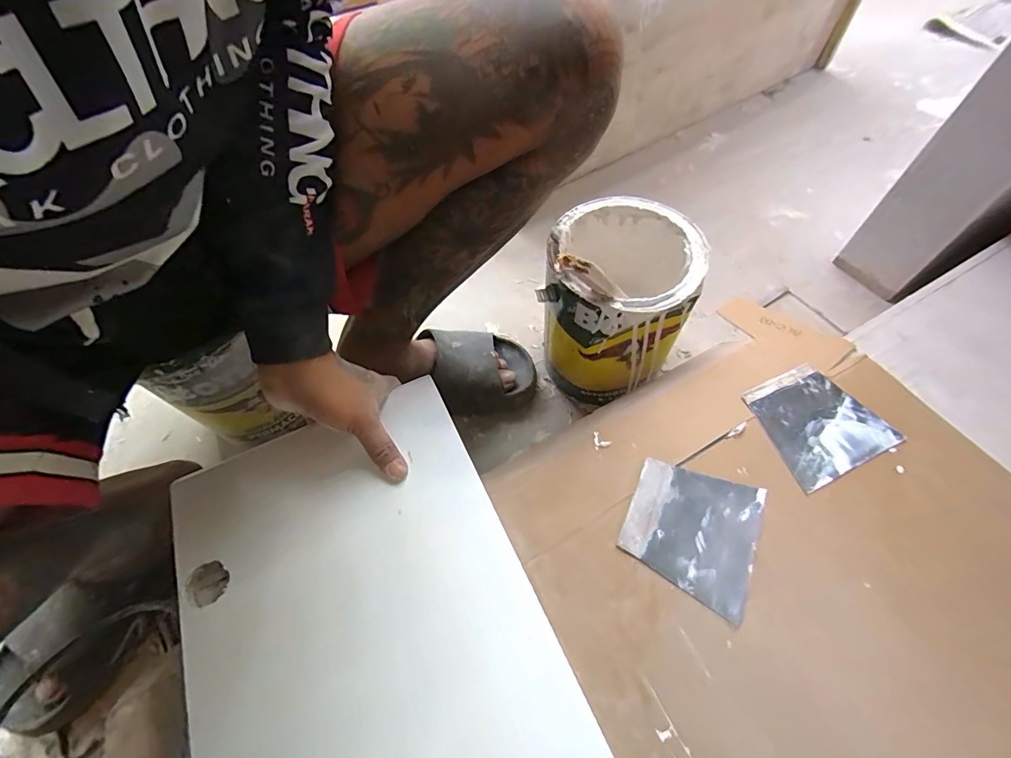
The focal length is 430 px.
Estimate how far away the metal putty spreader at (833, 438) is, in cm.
39.7
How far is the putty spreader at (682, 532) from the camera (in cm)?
35.8
